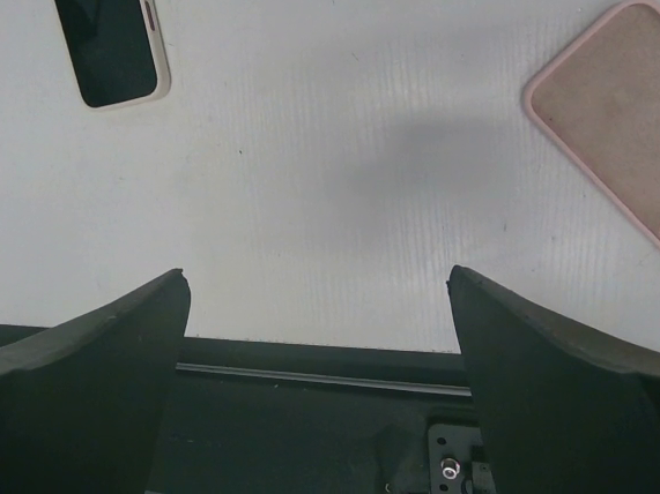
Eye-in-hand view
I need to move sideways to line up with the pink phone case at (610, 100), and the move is 15.4 centimetres to the right.
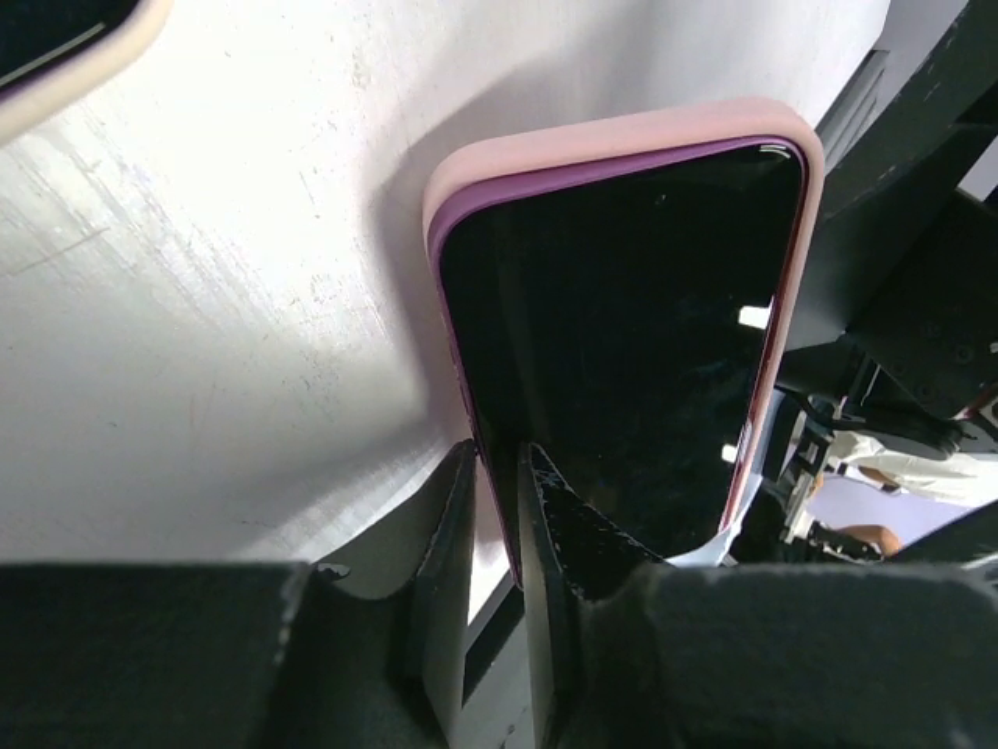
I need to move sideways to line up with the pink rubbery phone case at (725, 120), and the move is 3.9 centimetres to the right.
